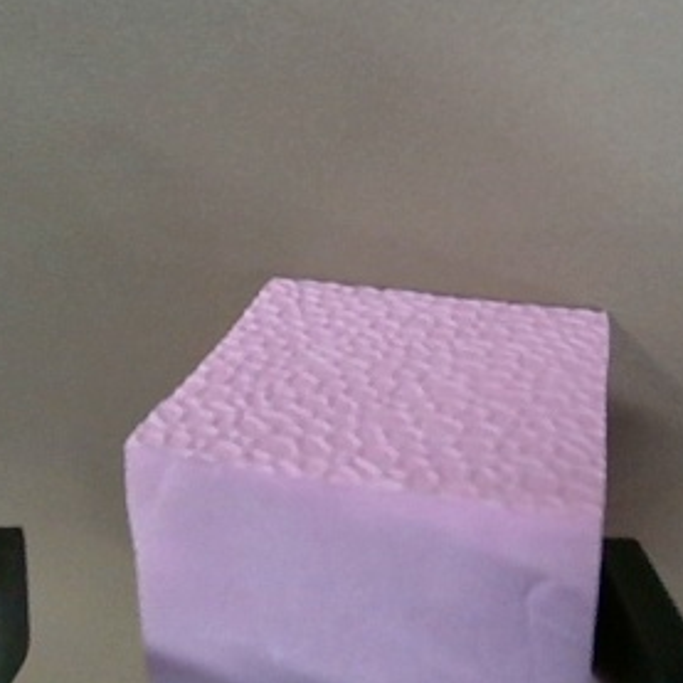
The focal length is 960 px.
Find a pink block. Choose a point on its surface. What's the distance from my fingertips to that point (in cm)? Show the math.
Where the fingertips would meet: at (310, 584), depth: about 16.4 cm
Pink block: at (366, 494), depth: about 11.1 cm
Forward = object depth - fingertip depth = 11.1 - 16.4 = -5.3 cm
Right of the fingertips: about 1.0 cm
Down from the fingertips: about -3.1 cm
Straight-line distance = sqrt(forward^2 + right^2 + down^2) = sqrt((-5.3)^2 + 1.0^2 + (-3.1)^2) = 6.2 cm
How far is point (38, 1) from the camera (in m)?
0.165
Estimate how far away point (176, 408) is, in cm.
12.7
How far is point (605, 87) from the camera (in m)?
0.147
